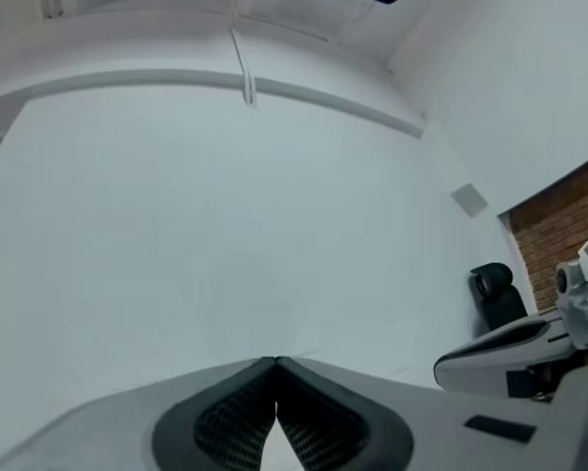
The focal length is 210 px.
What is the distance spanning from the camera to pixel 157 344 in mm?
386

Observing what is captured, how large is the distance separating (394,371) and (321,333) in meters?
0.299

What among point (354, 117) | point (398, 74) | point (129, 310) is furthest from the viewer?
point (398, 74)

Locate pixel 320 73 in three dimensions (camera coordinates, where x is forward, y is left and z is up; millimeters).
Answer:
(1156, -174, 982)

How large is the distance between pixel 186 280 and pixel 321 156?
694mm

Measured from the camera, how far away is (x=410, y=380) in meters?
0.589

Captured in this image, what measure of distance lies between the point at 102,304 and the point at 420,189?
139.5cm

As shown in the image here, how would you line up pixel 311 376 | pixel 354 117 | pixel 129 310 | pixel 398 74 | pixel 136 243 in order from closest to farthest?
pixel 311 376, pixel 129 310, pixel 136 243, pixel 354 117, pixel 398 74

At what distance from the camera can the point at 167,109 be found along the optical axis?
686 mm

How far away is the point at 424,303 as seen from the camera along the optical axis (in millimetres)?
752

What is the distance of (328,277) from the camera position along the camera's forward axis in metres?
0.628

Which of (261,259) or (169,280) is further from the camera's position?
(261,259)

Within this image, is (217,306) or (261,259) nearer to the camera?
(217,306)

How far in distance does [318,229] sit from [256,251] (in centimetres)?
22.6

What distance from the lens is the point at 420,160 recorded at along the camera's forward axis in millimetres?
1260

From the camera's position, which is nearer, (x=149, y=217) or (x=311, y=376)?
(x=311, y=376)

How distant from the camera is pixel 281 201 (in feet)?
2.243

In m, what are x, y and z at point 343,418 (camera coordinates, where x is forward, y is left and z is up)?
(0.058, -0.018, -0.062)

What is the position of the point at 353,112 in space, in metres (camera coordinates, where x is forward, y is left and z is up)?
(1.167, -0.350, 0.719)

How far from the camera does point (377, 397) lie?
0.200ft

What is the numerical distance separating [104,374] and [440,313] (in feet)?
3.651

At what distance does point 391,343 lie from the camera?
2.029 feet

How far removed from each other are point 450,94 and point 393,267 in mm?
1601
